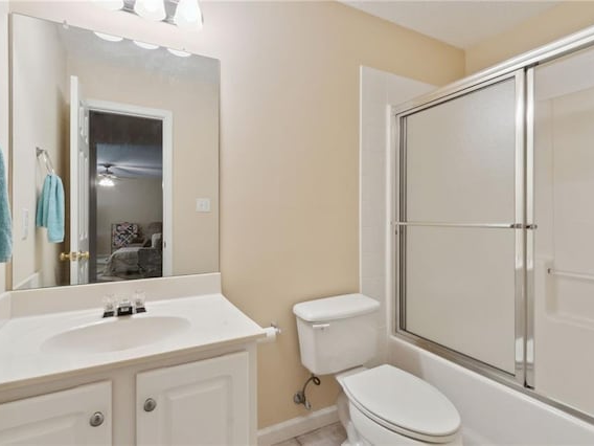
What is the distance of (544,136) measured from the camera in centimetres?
192

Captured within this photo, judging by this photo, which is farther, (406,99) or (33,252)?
(406,99)

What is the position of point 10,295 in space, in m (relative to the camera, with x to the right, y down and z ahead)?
(-1.02, 0.26, 1.16)

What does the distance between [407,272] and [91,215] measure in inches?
67.0

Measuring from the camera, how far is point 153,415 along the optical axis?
2.97 feet

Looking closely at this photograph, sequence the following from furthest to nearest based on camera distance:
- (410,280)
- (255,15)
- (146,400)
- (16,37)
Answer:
(410,280), (255,15), (16,37), (146,400)

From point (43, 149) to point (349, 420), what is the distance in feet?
5.94

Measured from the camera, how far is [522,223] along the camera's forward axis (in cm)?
146

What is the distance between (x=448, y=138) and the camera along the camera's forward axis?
1821 millimetres

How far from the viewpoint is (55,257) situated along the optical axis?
126 cm

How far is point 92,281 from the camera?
131 cm

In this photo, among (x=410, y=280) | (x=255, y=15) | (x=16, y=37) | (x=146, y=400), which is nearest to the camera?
(x=146, y=400)

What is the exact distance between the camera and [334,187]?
6.06 ft

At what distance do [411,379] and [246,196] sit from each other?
115cm

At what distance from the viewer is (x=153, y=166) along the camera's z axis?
4.69 ft

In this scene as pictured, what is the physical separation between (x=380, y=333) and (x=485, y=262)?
74 centimetres

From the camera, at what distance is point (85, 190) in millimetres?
1314

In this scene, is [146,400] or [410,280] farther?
[410,280]

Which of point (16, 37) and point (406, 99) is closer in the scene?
point (16, 37)

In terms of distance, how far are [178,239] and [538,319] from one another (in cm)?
206

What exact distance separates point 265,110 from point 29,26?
949 mm

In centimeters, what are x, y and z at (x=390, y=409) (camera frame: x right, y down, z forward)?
(36, 73, 127)

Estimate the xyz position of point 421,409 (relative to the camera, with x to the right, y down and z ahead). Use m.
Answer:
(0.48, 0.72, 1.27)
